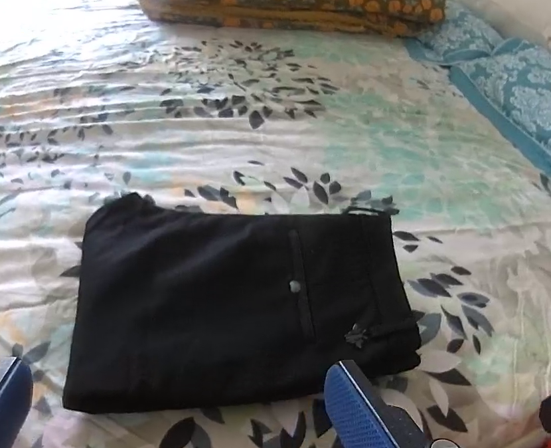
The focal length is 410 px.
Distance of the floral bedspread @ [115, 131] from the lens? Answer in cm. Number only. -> 62.8
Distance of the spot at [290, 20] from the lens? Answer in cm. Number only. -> 114.9
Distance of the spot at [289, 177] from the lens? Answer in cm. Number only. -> 59.9
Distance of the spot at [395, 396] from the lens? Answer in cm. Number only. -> 35.8
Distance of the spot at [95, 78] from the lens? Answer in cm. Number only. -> 78.1
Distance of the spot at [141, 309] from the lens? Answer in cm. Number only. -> 34.0
